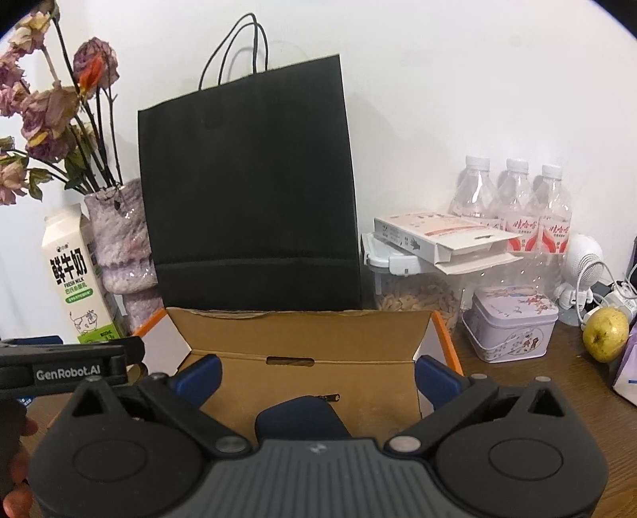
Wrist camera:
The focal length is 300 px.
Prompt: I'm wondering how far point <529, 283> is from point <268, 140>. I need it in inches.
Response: about 15.0 in

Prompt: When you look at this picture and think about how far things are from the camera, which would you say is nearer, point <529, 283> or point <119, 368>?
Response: point <119, 368>

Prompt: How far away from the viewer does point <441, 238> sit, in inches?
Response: about 9.9 in

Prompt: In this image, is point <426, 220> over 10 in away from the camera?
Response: yes

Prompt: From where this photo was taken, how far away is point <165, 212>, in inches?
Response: about 12.2 in

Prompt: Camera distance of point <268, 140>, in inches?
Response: about 10.2 in

